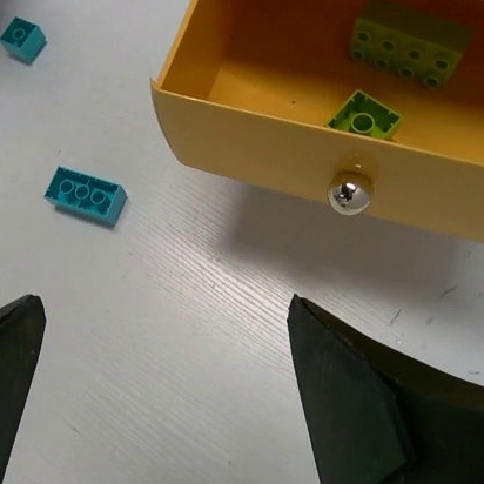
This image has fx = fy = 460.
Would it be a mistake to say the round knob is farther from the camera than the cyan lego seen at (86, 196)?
yes
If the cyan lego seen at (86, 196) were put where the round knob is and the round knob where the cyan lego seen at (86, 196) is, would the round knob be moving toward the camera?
no
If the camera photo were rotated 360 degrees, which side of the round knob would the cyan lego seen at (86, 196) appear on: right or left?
left
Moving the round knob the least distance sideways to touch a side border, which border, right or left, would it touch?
right
